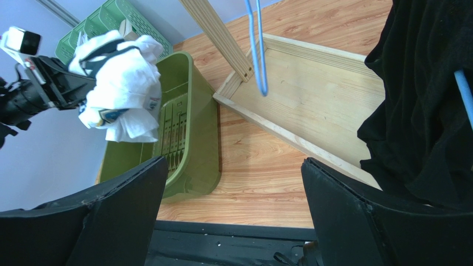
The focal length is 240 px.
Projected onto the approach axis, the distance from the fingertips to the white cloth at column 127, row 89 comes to 23.6 cm.
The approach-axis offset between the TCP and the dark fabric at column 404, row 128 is 13.2 cm.
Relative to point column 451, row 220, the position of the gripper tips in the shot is higher.
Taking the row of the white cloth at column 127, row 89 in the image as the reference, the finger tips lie below it.
